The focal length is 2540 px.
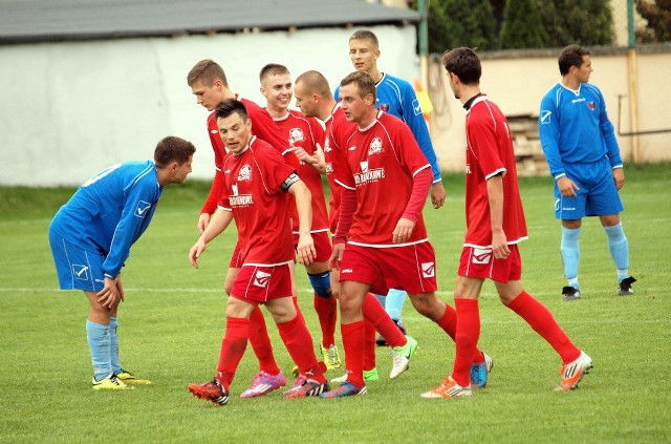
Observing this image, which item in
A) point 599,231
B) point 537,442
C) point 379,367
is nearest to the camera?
point 537,442

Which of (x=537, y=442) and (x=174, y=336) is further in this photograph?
(x=174, y=336)

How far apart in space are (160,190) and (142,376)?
1532 millimetres

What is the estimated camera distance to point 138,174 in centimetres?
1797

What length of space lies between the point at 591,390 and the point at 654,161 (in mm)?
40296

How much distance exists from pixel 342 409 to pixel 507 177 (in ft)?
5.78

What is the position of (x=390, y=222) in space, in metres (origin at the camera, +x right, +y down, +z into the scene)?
(0.35, 0.00, 16.08)

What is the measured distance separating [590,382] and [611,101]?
40218 mm

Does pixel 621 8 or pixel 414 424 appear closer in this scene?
pixel 414 424

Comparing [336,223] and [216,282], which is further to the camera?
[216,282]

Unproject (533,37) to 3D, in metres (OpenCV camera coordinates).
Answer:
(5.13, -4.79, 66.00)

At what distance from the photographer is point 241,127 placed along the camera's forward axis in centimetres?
1628

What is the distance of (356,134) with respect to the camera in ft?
53.7

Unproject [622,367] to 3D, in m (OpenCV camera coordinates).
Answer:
(1.88, 0.96, 16.70)

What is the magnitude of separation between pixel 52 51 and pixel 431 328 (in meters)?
35.3

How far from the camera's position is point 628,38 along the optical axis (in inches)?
2207

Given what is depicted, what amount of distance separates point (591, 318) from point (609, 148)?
4.20 m

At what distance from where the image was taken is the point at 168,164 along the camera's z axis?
17875 mm

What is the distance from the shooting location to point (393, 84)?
63.1 ft

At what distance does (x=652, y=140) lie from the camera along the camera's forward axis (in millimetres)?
55031

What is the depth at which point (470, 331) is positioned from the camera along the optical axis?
608 inches

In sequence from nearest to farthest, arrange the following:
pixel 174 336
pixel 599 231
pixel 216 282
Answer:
pixel 174 336 < pixel 216 282 < pixel 599 231

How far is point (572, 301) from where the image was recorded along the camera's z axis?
2372 centimetres
